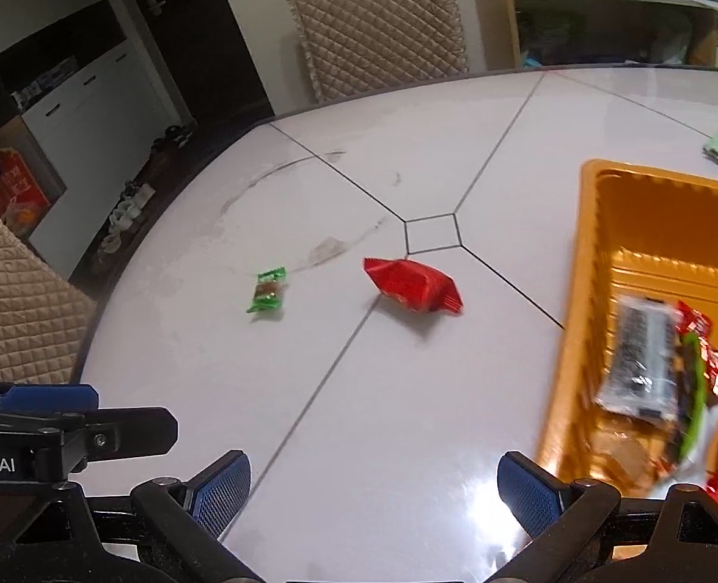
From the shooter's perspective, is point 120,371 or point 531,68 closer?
point 120,371

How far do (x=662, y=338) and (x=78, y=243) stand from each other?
2.456 meters

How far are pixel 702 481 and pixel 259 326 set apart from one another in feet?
1.106

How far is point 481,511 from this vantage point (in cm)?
22.4

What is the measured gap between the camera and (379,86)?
1.195 metres

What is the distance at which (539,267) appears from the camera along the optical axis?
335 millimetres

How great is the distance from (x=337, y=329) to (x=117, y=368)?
0.737 feet

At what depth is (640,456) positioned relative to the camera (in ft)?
0.671

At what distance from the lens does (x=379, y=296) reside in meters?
0.358

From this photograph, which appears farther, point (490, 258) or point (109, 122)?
point (109, 122)

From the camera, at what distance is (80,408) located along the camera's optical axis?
0.684 feet

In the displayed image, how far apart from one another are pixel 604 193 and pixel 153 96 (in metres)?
3.197

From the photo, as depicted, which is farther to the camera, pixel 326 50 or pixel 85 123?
pixel 85 123

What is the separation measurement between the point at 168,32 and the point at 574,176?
3169 millimetres

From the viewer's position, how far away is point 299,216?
46.8 cm

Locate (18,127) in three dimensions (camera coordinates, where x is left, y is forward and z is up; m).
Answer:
(1.644, 1.666, 0.857)

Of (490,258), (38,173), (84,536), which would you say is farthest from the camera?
(38,173)

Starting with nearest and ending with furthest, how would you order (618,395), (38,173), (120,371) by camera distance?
(618,395) → (120,371) → (38,173)

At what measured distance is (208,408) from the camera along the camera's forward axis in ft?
1.073

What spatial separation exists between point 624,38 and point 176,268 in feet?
4.960

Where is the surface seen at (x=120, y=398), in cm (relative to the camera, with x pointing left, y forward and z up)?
(21.5, 36.2, -9.0)

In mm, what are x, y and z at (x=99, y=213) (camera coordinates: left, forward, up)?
(1421, 2206, 464)

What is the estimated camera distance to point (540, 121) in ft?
1.623
